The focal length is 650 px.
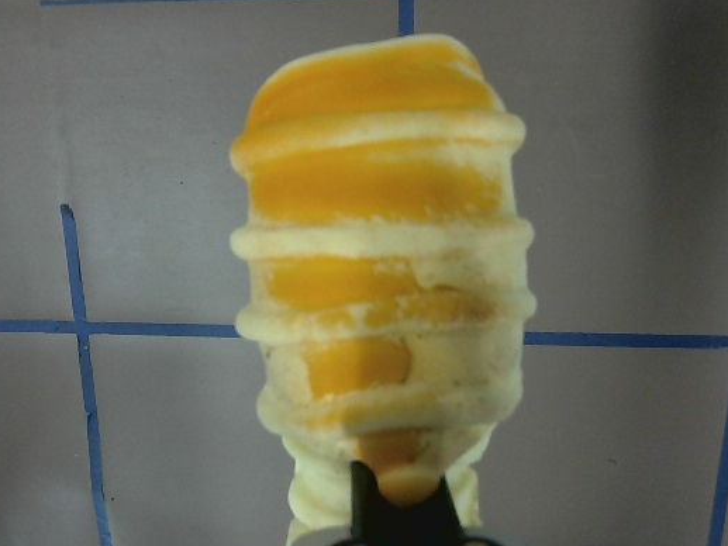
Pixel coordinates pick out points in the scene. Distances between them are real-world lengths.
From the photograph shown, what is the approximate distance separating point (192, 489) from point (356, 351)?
45.2cm

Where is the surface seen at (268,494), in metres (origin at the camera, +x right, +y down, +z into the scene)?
(-0.077, 0.178, 0.525)

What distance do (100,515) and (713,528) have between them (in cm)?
48.7

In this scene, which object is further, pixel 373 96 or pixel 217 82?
pixel 217 82

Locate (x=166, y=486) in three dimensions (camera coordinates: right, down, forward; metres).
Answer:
(-0.160, 0.174, 0.530)

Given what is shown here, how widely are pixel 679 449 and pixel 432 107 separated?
0.450 meters

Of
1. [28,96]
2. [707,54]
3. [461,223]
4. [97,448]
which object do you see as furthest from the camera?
[97,448]

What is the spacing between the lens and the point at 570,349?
1.556 ft

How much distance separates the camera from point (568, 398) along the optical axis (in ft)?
1.588

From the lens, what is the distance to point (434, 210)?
0.129 meters

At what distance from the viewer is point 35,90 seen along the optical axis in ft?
1.475

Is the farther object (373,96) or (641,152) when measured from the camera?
(641,152)

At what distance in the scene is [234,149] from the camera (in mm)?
145

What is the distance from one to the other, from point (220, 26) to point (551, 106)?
8.87 inches

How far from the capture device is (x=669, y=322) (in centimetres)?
46.3

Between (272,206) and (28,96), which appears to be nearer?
(272,206)

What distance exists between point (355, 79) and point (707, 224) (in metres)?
0.388

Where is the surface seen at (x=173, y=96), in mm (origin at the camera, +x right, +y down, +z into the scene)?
(-131, -122, 446)

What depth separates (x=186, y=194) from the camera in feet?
1.521

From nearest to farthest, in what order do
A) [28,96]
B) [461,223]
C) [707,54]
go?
[461,223]
[707,54]
[28,96]

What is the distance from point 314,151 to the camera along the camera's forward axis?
0.131m

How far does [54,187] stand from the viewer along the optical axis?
46.8 cm

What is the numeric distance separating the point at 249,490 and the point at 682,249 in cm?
37.0
